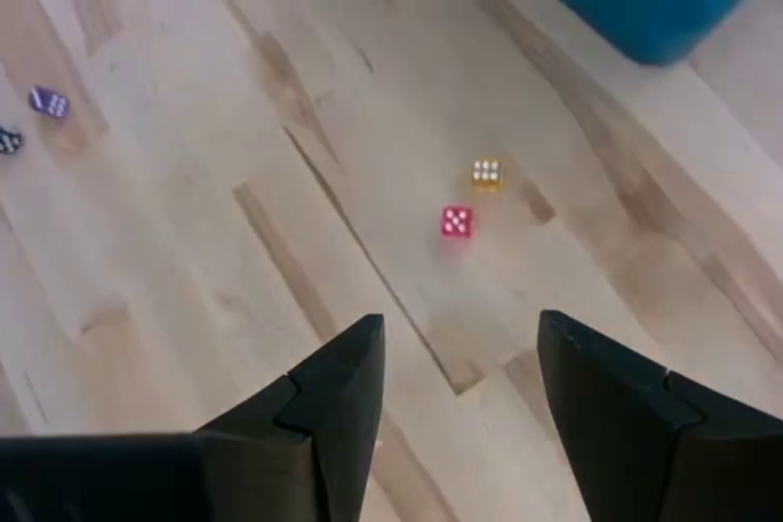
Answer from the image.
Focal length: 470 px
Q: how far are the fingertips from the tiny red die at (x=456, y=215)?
Roughly 11.8 centimetres

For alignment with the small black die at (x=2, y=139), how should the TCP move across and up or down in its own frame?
Left by 26.8 centimetres / up by 2.3 centimetres

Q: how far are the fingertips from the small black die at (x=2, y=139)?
Roughly 33.0 centimetres

